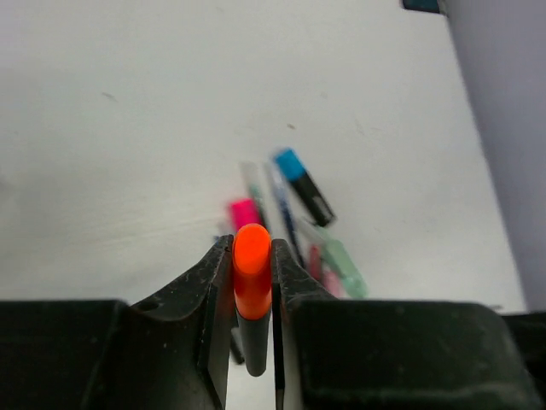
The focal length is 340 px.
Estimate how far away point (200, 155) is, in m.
0.36
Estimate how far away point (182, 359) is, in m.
0.06
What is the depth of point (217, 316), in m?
0.08
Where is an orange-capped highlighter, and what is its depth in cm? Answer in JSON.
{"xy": [252, 239], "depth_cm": 13.2}
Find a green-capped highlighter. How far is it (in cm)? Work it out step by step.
Pixel: (334, 254)
Opposite edges: (325, 262), (344, 248)
Size in the image = sqrt((344 - 325)**2 + (262 - 248)**2) = 24 px
Real size ~ 2.9 cm
Depth = focal length * real size / size in the image = 340 * 2.9 / 24 = 41.1 cm
